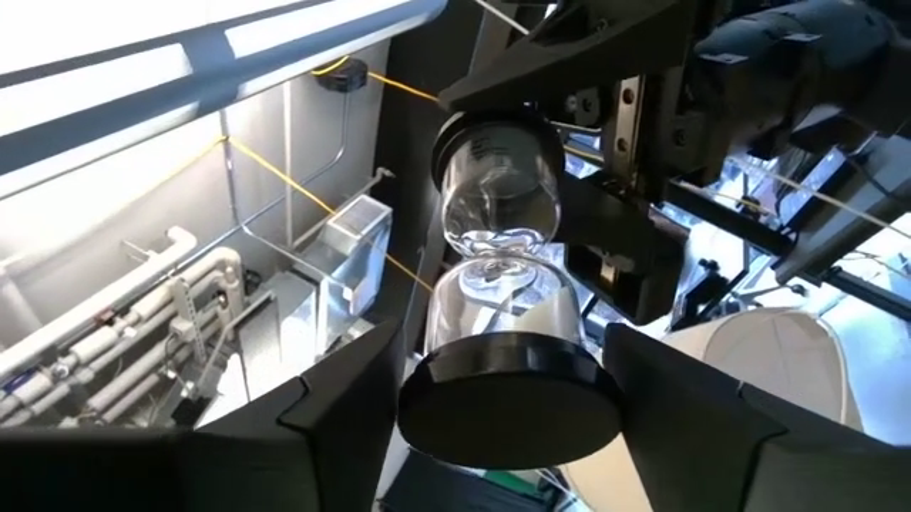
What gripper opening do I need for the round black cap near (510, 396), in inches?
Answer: 1.6 inches.
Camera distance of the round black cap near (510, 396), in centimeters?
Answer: 8.5 centimeters.
